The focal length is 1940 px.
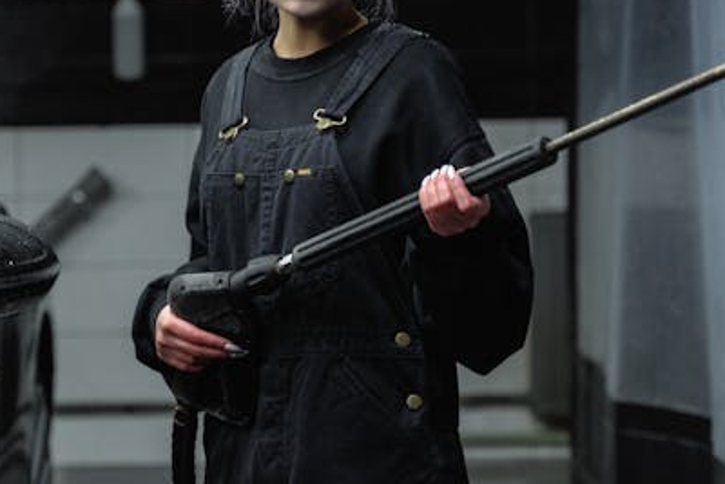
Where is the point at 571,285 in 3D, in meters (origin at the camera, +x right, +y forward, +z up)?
(0.55, 5.13, -0.11)

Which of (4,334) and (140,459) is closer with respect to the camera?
(4,334)

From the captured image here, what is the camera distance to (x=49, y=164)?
262 inches

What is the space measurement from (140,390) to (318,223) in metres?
4.90

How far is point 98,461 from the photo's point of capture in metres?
6.24

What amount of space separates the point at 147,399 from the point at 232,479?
4794mm

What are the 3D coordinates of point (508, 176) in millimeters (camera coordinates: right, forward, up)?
(133, 1779, 60)

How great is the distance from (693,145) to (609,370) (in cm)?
72

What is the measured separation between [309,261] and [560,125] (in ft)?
16.3

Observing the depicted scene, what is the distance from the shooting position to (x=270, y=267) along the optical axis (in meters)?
1.92

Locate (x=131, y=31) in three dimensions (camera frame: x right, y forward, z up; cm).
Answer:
(-78, 653, 71)

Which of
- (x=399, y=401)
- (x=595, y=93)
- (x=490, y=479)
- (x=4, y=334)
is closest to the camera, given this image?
(x=399, y=401)

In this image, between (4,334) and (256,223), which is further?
(4,334)

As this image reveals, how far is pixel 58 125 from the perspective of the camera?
666 cm

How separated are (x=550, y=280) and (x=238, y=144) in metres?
4.63

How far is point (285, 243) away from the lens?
198cm

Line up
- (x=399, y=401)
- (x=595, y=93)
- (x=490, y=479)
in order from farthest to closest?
(x=490, y=479), (x=595, y=93), (x=399, y=401)

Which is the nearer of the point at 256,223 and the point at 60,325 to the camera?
the point at 256,223

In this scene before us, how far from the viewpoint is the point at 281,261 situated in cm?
192

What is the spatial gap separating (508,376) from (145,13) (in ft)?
5.78

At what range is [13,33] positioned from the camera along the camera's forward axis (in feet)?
21.7

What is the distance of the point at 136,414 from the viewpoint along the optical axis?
676 cm

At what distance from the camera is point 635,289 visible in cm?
417
